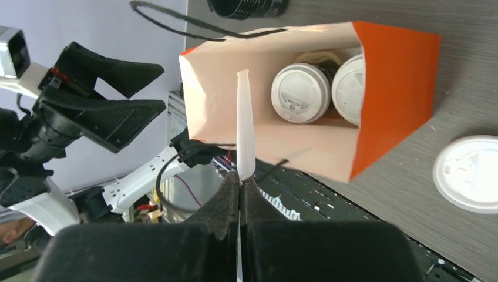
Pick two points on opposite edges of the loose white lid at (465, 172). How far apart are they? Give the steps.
Actual span ≈ 9.0 cm
Edge pixels: (465, 137), (465, 209)
Span in the image = 209 − 137 = 72 px
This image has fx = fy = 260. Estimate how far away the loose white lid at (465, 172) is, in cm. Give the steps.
Depth = focal length × actual span ÷ span in the image = 260 × 9.0 ÷ 72 = 32.5 cm
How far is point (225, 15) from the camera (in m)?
0.437
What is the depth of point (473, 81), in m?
0.318
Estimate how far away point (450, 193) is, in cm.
32.2
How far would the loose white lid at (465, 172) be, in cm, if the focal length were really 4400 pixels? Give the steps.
Depth = focal length × actual span ÷ span in the image = 4400 × 9.0 ÷ 72 = 550.0 cm
